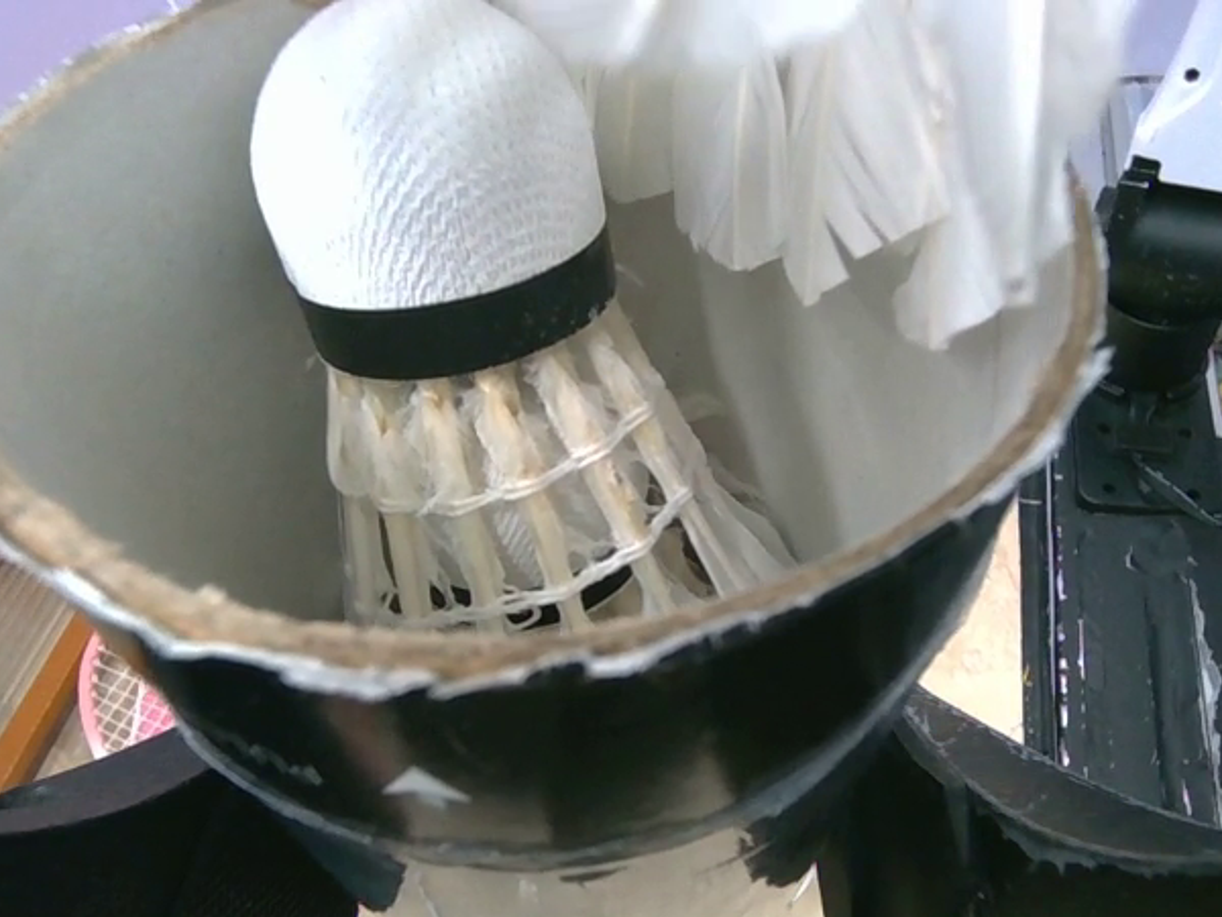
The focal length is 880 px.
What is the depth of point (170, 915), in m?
0.074
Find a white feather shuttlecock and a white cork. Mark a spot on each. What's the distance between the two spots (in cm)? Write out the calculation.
White feather shuttlecock: at (540, 510), depth ≈ 8.8 cm
White cork: at (420, 137), depth ≈ 7.5 cm
Offset across the image ≈ 3.4 cm
Depth offset = 8.8 − 7.5 = 1.3 cm
Total distance = √(offset across the image² + depth offset²) = √(3.4² + 1.3²) = 3.6 cm
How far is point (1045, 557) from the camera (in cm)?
45.3
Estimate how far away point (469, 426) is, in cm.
8.7
